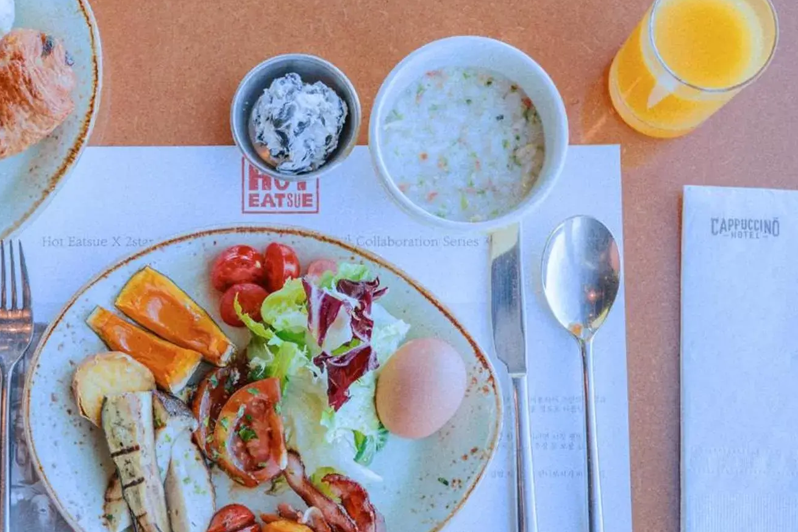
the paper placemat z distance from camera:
682 mm
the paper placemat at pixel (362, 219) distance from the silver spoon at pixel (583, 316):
139 mm
